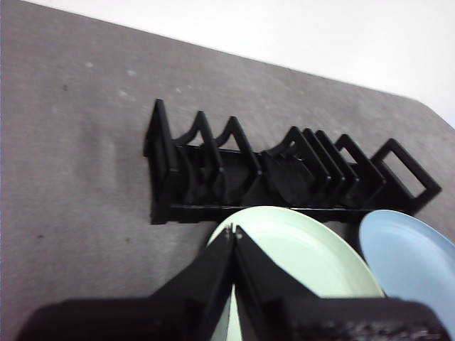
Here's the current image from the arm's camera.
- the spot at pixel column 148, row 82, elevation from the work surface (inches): 0.0
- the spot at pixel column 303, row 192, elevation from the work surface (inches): 1.1
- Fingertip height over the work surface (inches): 6.8
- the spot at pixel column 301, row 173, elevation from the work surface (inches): 1.1
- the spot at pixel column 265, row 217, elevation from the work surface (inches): 0.7
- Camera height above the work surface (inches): 10.8
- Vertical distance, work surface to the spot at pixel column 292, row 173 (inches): 1.0
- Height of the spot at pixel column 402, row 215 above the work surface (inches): 0.8
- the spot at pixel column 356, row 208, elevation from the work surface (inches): 0.8
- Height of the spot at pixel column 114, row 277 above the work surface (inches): 0.0
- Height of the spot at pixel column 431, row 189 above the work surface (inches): 2.6
